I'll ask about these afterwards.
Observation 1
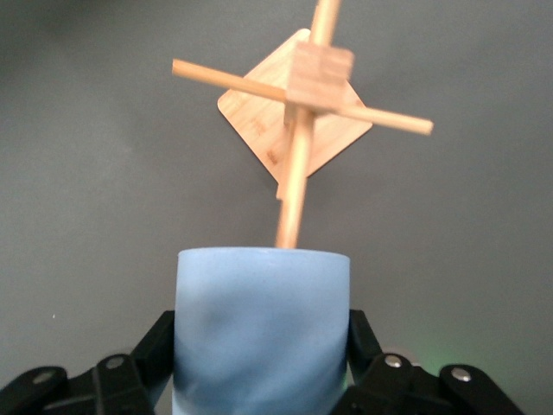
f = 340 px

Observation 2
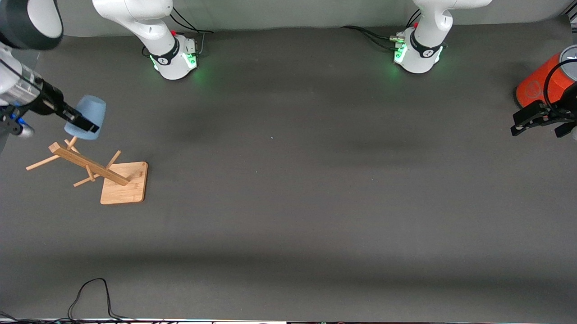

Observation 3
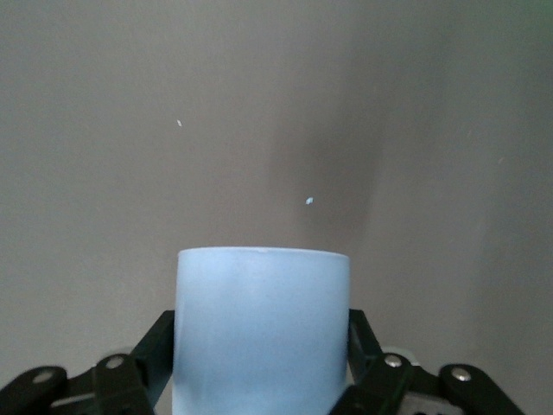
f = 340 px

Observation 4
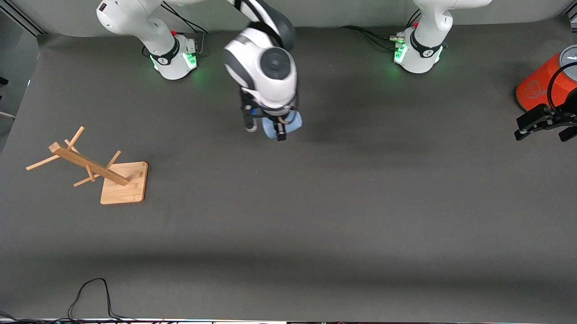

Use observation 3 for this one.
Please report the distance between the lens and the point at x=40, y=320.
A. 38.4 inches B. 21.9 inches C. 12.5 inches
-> C.
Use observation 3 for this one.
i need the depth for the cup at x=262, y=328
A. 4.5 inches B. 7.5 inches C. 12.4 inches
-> A.
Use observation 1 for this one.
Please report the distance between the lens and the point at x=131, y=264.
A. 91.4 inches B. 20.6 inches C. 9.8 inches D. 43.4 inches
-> B.
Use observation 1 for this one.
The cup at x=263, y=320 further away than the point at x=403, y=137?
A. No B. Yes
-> A.
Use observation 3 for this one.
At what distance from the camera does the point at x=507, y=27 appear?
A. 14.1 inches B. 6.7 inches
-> A.
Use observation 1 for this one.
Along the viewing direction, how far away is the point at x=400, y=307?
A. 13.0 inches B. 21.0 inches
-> B.
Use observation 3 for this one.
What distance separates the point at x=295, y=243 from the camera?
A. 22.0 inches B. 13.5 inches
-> B.
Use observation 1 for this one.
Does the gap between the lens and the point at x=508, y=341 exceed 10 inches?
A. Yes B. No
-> A.
